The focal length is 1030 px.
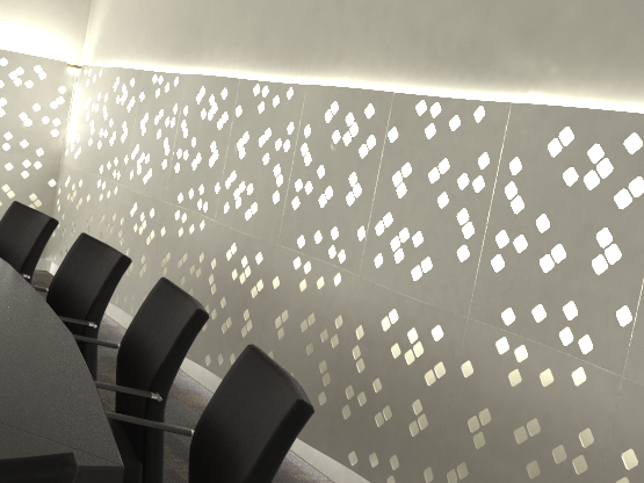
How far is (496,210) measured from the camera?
3.09m

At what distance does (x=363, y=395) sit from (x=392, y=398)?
0.89ft

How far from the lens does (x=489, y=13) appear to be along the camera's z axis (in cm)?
332

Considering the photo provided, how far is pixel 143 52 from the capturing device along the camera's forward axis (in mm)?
5801

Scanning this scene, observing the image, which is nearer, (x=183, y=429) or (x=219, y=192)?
(x=183, y=429)

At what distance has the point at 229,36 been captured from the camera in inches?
192

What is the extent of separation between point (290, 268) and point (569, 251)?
145cm

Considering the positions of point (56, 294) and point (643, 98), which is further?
point (56, 294)

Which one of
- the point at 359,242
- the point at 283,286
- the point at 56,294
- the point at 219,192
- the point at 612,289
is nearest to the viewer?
the point at 612,289

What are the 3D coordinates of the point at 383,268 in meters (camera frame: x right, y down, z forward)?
(0.20, 0.09, 3.50)

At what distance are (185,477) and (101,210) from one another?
109 inches

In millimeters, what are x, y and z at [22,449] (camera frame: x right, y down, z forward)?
(-458, 319, 1549)

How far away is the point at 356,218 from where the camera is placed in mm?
3700

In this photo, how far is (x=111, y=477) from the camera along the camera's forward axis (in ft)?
5.13

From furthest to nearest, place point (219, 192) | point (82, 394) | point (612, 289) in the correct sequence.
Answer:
point (219, 192) > point (612, 289) > point (82, 394)

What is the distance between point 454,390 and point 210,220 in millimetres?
1860

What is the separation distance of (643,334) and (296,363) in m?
1.60

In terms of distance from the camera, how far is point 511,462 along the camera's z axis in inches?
115

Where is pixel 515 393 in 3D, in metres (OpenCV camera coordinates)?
(0.54, 0.42, 2.96)

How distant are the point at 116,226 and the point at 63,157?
118cm

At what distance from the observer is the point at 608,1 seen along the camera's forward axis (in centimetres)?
290

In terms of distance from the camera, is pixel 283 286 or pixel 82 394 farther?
pixel 283 286

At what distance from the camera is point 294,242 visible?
13.3 feet
